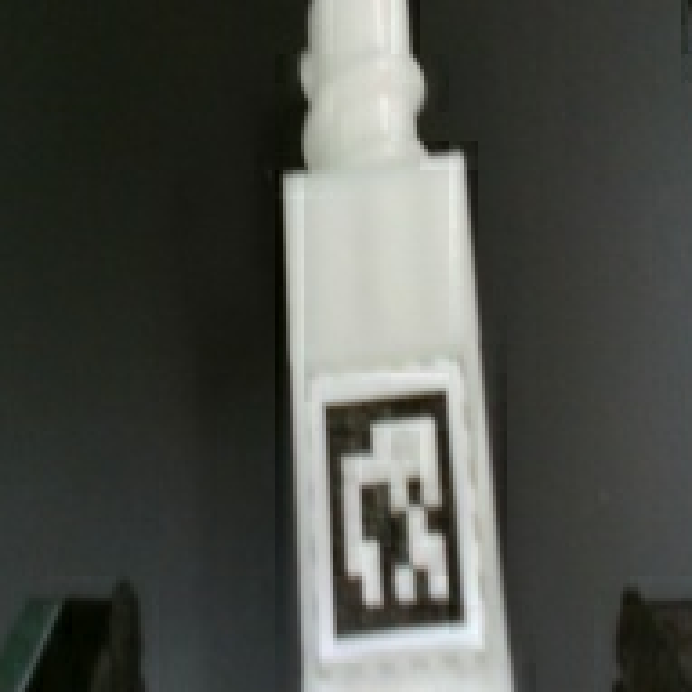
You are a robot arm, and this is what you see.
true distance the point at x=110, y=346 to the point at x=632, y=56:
12.4 centimetres
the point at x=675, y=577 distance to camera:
11.6 centimetres
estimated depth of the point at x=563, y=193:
12.9 centimetres
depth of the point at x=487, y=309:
12.4 centimetres
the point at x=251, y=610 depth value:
11.5 centimetres
